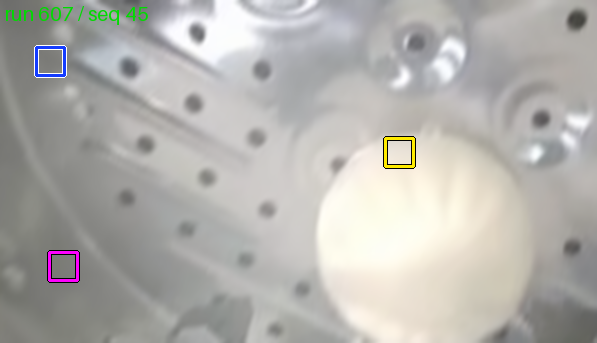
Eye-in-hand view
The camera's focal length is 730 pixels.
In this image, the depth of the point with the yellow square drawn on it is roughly 24.5 cm.
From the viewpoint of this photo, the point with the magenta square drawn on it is 26.3 cm away.
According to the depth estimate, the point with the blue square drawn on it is 25.5 cm from the camera.
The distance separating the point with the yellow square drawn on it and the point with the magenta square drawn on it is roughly 12.4 cm.
